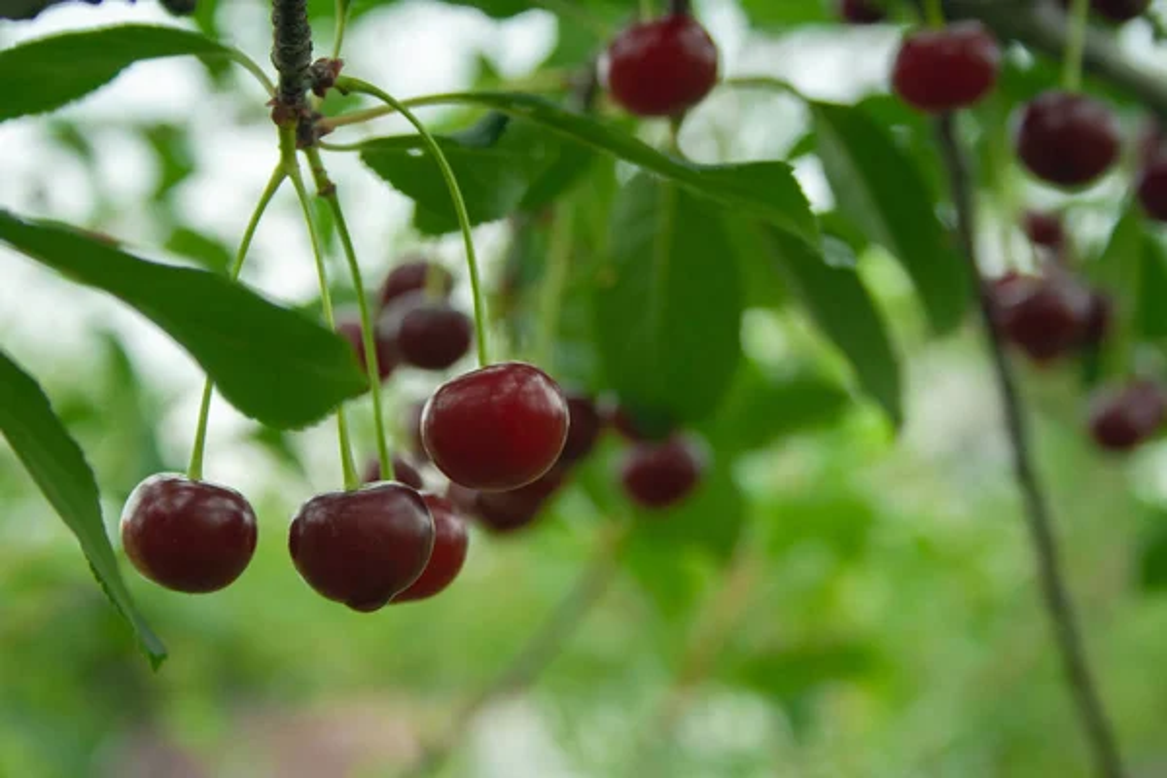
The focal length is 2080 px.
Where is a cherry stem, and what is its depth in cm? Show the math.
Location: (323, 284)
Edges: (288, 125), (354, 487)
Size in pixels = √((354 − 288)² + (487 − 125)²) = 368 px
Actual size ≈ 5.0 cm
Distance from the camera = focal length × actual size ÷ size in pixels = 2080 × 5.0 ÷ 368 = 28.3 cm
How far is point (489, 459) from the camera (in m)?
0.281
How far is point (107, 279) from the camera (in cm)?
25.4
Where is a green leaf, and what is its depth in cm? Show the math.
Location: (701, 181)
Edges: (436, 96), (813, 216)
Size in pixels = √((813 − 436)² + (216 − 96)²) = 396 px
Actual size ≈ 5.7 cm
Distance from the camera = focal length × actual size ÷ size in pixels = 2080 × 5.7 ÷ 396 = 29.9 cm
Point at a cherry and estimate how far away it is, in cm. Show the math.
Location: (362, 543)
Edges: (292, 559), (432, 528)
Size in pixels = √((432 − 292)² + (559 − 528)²) = 143 px
Actual size ≈ 1.9 cm
Distance from the camera = focal length × actual size ÷ size in pixels = 2080 × 1.9 ÷ 143 = 27.6 cm
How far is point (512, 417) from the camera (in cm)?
28.0
